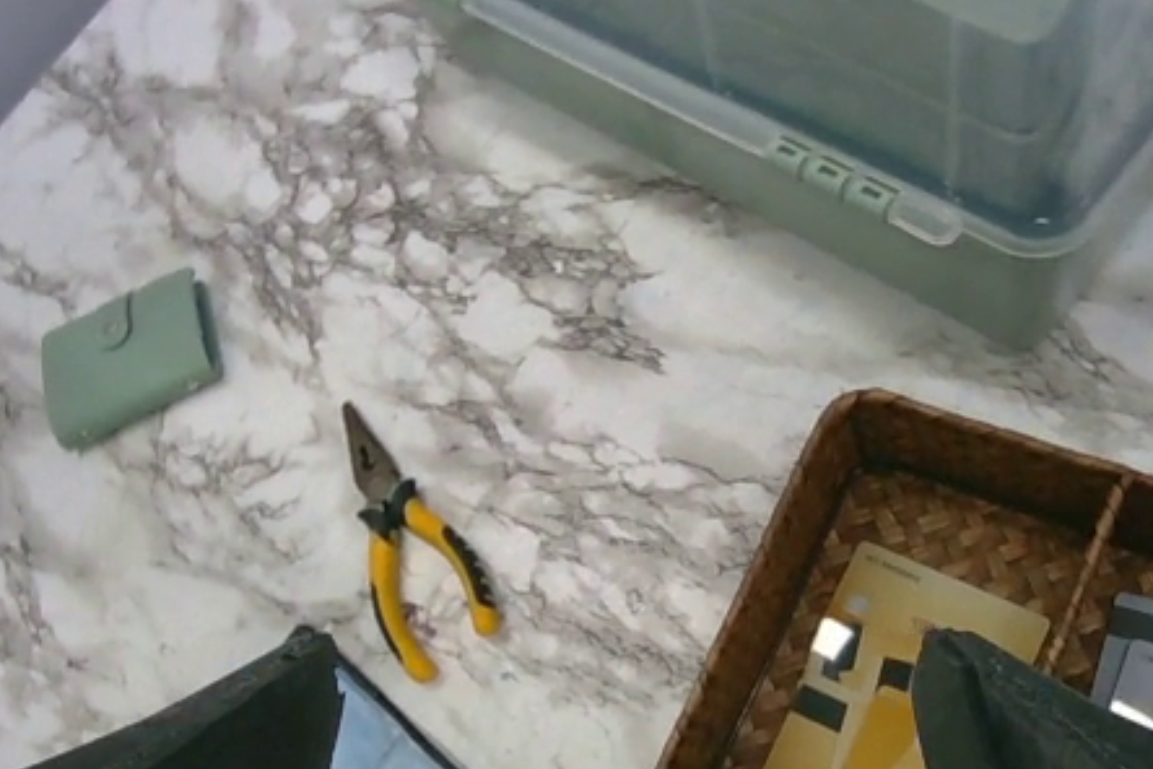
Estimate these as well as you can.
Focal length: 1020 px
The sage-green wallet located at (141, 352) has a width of 11.1 centimeters.
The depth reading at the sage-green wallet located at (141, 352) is 58.0 centimeters.
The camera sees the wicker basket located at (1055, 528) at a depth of 42.8 centimeters.
